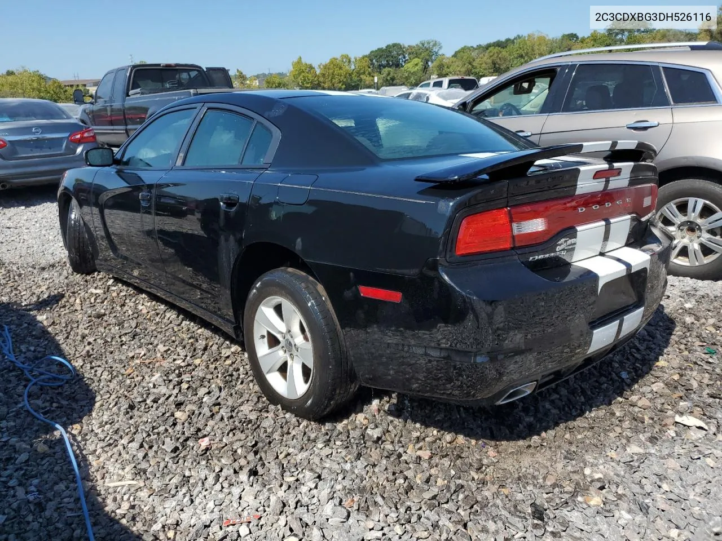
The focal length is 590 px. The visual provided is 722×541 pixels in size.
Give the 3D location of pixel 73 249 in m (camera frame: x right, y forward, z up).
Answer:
(-2.45, 5.01, 0.18)

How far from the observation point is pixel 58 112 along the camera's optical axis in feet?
31.1

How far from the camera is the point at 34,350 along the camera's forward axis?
3859 millimetres

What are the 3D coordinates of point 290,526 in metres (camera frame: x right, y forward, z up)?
(-0.27, 2.23, -0.97)

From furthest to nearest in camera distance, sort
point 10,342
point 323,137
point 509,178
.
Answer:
point 10,342
point 323,137
point 509,178

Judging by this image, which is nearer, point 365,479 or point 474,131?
point 365,479

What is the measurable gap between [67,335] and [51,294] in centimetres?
97

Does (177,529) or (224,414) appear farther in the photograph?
(224,414)

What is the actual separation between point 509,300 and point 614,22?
1209cm

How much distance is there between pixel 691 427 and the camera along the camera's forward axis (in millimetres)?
2705

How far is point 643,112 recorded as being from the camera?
466cm

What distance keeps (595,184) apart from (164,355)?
2.66 m

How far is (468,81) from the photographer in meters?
25.6

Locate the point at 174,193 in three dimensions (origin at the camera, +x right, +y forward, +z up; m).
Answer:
(-1.08, 3.41, 0.45)

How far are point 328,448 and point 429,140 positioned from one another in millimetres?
1578

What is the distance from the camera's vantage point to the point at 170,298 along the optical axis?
3.76 meters

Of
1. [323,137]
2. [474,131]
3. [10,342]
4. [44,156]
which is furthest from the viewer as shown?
[44,156]

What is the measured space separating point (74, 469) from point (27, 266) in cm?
383

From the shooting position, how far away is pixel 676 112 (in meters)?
4.48

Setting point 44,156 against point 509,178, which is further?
point 44,156

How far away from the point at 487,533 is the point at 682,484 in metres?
0.85

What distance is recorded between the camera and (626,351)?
337 cm

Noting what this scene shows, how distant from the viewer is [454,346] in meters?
2.16
